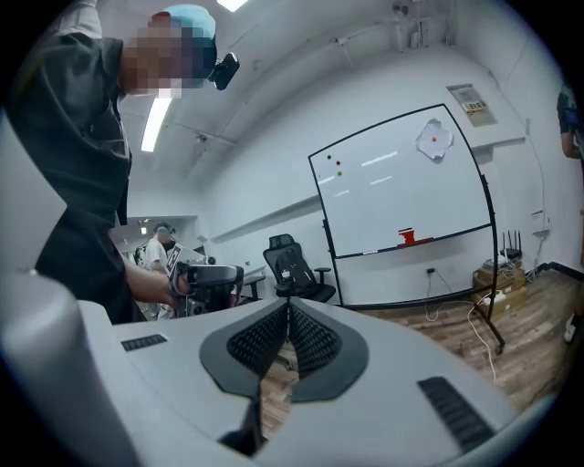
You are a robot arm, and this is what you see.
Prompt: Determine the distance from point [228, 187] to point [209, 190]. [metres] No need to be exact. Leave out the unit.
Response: 0.8

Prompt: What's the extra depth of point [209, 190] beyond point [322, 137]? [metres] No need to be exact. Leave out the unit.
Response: 1.4

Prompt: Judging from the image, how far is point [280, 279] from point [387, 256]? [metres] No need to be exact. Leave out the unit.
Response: 1.2

